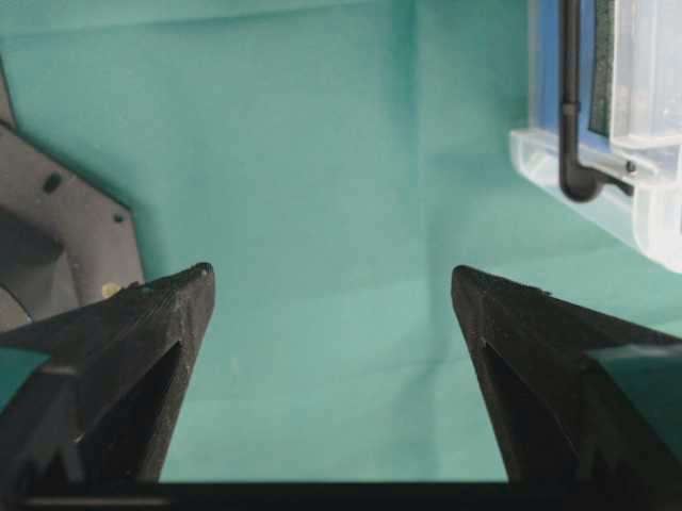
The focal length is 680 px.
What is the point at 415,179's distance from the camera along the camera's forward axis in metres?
0.428

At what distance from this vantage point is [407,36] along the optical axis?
39.7 centimetres

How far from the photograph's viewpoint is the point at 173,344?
0.136 meters

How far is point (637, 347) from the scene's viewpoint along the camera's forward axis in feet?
0.342

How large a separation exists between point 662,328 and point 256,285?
30.1 centimetres

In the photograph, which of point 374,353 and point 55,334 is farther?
point 374,353

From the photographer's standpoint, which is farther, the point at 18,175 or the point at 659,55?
the point at 18,175

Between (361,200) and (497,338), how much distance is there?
0.966 ft

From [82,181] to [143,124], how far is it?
0.155 ft

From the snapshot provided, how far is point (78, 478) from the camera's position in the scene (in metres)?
0.094

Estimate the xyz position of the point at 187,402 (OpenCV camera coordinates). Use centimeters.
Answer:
(-9.6, 10.3, 45.7)

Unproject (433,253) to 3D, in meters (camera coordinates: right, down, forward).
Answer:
(0.068, 0.002, 0.448)

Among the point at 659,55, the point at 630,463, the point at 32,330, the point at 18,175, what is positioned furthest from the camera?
the point at 18,175

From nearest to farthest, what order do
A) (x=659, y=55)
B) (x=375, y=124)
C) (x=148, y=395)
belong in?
(x=148, y=395), (x=659, y=55), (x=375, y=124)

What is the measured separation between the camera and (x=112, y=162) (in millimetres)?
394

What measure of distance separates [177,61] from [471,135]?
18.3cm

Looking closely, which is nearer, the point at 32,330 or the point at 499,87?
the point at 32,330

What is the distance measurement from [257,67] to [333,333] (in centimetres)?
18.0

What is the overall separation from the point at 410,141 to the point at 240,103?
106 millimetres

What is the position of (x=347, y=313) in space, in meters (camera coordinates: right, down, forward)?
(0.012, 0.042, 0.453)

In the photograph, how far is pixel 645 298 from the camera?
48.7cm

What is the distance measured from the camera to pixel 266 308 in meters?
0.442

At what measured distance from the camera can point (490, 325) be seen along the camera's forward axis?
0.140 meters
